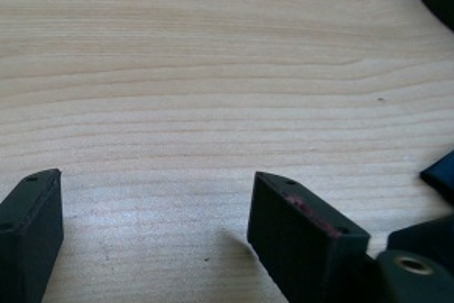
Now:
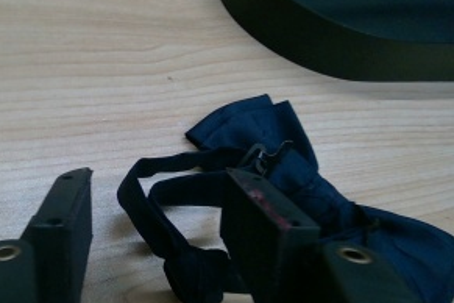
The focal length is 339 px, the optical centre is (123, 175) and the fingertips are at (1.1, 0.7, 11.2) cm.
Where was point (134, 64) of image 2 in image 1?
[334, 81]
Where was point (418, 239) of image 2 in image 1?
out of view
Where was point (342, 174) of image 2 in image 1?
out of view
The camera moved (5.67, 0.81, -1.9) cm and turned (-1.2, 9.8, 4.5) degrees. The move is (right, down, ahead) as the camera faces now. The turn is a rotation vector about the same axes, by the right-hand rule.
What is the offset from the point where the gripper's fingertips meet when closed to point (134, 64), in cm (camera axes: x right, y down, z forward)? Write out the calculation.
In image 1: (334, 81)
Lens distortion: small
Without the rotation = (334, 81) rotated by (1.2, -9.8, -4.5) degrees = (254, 68)
Parallax in x = 254 - 134 = 120 px
Pixels from centre = 254 - 123 = 131 px
Depth = (focal length × move right - pixels from centre × move ahead) / parallax = (339 × 5.67 - 131 × (-1.9)) / 120 = (1922.13 - (-248.9)) / 120 = 2171.03 / 120 = 18.1 cm
Right of the camera = (x - centre x) × depth / focal length = (134 - 123) × 18.1 / 339 = 0.6 cm
Down from the camera = (y - centre y) × depth / focal length = (64 - 175) × 18.1 / 339 = -5.9 cm
Offset = (right, down, depth) - fingertips = (0.6, -5.9, 18.1) - (1.1, 0.7, 11.2) = (-0.5, -6.6, 6.9) cm
Would the fingertips close on that exact spot? no
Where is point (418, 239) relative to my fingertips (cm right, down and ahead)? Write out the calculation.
In image 1: out of view, so can't triangulate
Depth ≈ 11.0 cm
Right of the camera = (x - centre x) × depth / focal length = (418 - 123) × 11.0 / 339 = 9.6 cm
Down from the camera = (y - centre y) × depth / focal length = (239 - 175) × 11.0 / 339 = 2.1 cm
Offset = (right, down, depth) - fingertips = (9.6, 2.1, 11.0) - (1.1, 0.7, 11.2) = (8.5, 1.4, -0.2) cm
Would the fingertips close on that exact spot? no
